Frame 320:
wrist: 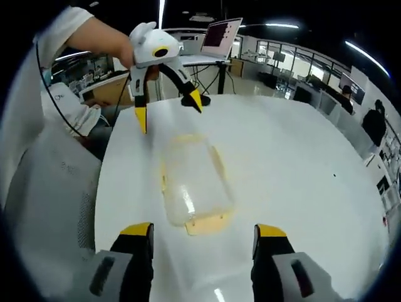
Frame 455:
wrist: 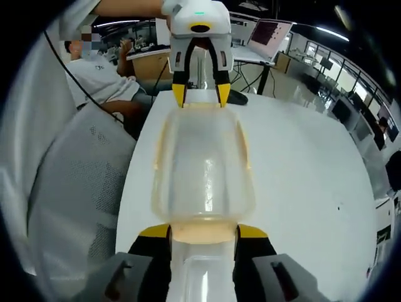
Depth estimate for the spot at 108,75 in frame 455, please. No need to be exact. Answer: 0.51 meters
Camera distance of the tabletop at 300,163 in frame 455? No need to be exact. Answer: 0.29 meters
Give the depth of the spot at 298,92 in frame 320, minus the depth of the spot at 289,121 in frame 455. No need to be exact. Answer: 2.40 meters
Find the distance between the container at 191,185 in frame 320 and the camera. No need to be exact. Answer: 0.22 meters
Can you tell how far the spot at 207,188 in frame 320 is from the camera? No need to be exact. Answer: 0.22 meters
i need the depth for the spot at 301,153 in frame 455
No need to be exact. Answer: 0.31 meters
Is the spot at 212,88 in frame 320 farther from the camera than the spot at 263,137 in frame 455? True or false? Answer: true
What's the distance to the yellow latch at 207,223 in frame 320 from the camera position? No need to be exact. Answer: 0.18 meters
